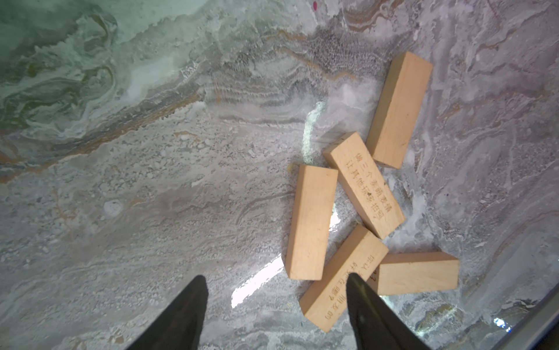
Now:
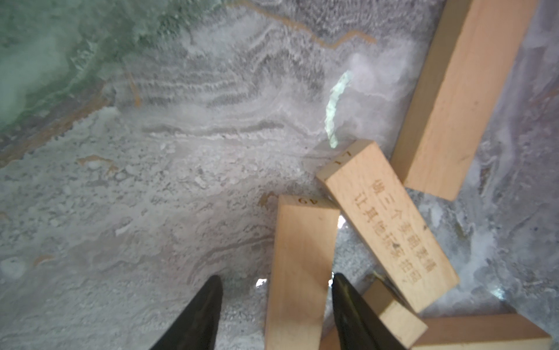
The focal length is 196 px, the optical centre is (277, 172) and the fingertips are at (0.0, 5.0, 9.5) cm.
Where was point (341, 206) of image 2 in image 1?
[338, 168]
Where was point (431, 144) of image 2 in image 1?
[386, 135]
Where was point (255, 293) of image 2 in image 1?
[280, 232]
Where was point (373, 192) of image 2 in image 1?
[356, 160]
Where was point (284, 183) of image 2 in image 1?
[303, 157]
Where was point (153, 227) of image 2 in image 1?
[217, 182]
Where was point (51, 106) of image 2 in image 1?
[163, 97]
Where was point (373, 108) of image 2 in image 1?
[354, 115]
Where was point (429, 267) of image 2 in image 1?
[388, 208]
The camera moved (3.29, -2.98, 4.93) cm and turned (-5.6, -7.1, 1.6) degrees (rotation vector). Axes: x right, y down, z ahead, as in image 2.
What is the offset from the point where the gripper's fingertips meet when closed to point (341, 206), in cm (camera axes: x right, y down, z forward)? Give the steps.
Same point in image 1: (338, 168)
Lens distortion: small
Corrected for the turn = (338, 168) rotated by (5.6, 7.1, -1.6) degrees = (366, 146)
Parallax in y = 146 - 206 = -60 px
Pixels from centre = 146 - 172 = -26 px
Depth = (focal length * move down - pixels from centre * move ahead) / parallax = (196 * (-2.98) - (-26) * 4.93) / (-60) = (-584.08 - (-128.18)) / (-60) = -455.9 / (-60) = 7.6 cm
Right of the camera = (x - centre x) * depth / focal length = (341 - 277) * 7.6 / 196 = 2.5 cm
Down from the camera = (y - centre y) * depth / focal length = (206 - 172) * 7.6 / 196 = 1.3 cm
Offset = (right, down, depth) - fingertips = (2.5, 1.3, 7.6) - (0.0, 5.0, 9.5) = (2.5, -3.7, -1.9) cm
Between the fingers? no
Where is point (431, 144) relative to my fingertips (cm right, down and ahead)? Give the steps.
Same point in image 1: (386, 135)
Lens distortion: small
Corrected for the turn = (386, 135) rotated by (5.6, 7.1, -1.6) degrees = (422, 107)
Parallax in y = 107 - 144 = -37 px
Pixels from centre = 107 - 172 = -65 px
Depth = (focal length * move down - pixels from centre * move ahead) / parallax = (196 * (-2.98) - (-65) * 4.93) / (-37) = (-584.08 - (-320.45)) / (-37) = -263.63 / (-37) = 7.1 cm
Right of the camera = (x - centre x) * depth / focal length = (431 - 277) * 7.1 / 196 = 5.6 cm
Down from the camera = (y - centre y) * depth / focal length = (144 - 172) * 7.1 / 196 = -1.0 cm
Offset = (right, down, depth) - fingertips = (5.6, -1.0, 7.1) - (0.0, 5.0, 9.5) = (5.6, -6.0, -2.4) cm
Between the fingers? no
